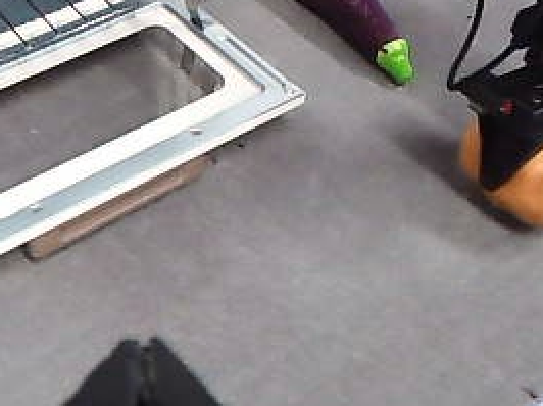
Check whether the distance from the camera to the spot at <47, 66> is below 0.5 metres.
No.
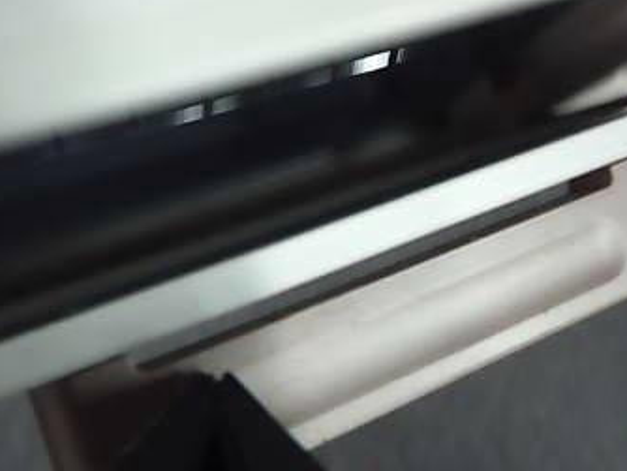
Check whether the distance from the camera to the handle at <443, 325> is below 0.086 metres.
No.
